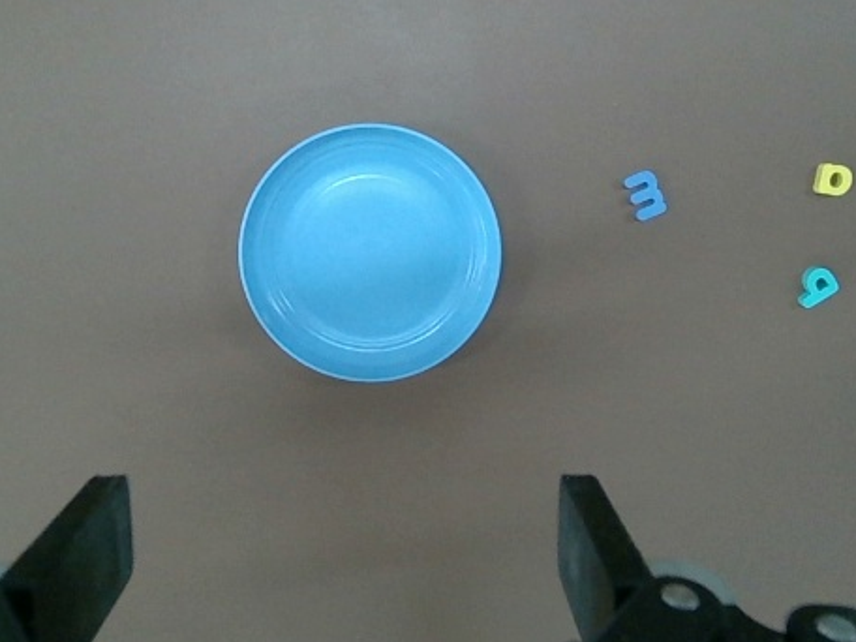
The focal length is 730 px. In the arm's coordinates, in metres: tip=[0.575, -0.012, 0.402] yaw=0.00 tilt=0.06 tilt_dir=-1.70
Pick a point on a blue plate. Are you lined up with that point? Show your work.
Blue plate: at (372, 254)
Where the gripper would land: (383, 221)
Offset right in the image ~ -0.009 m
Offset up in the image ~ -0.025 m
Image right, in the arm's axes = (cos(yaw), sin(yaw)) = (cos(0.00), sin(0.00)) = (1.000, 0.000)
Image up, in the arm's axes = (-sin(yaw), cos(yaw)) = (0.000, 1.000)
Move = offset right * image right + offset up * image up = -0.009 * (1.000, 0.000) + (-0.025) * (0.000, 1.000) = (-0.009, -0.025) m
New position = tip + move = (0.575, -0.012) + (-0.009, -0.025) = (0.566, -0.037) m
Distance to move = sqrt((-0.009)**2 + (-0.025)**2) = 0.027 m
Lined up (within 0.02 m)? 0.027 >= 0.02, so no
